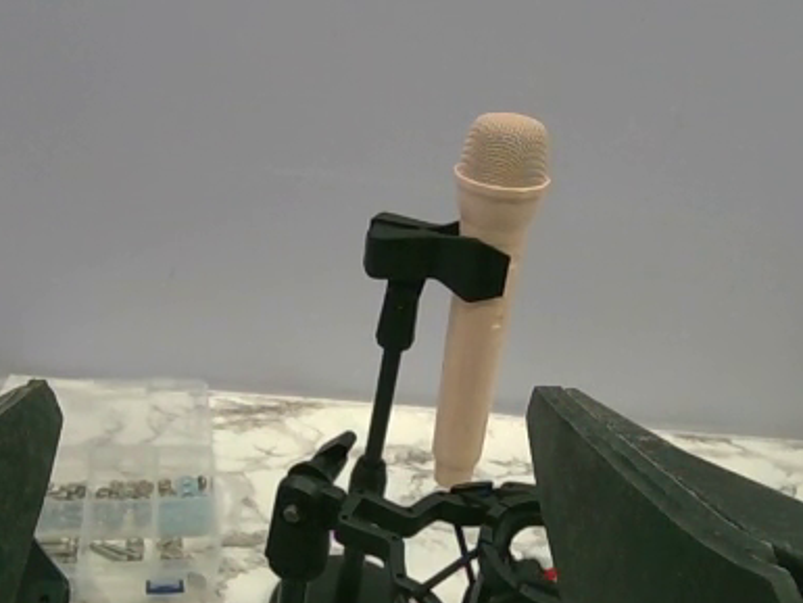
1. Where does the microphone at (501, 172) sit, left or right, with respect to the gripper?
Right
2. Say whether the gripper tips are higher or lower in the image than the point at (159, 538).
Higher
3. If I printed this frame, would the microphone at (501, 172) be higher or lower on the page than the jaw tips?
Higher
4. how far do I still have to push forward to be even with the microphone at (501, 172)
9.3 in
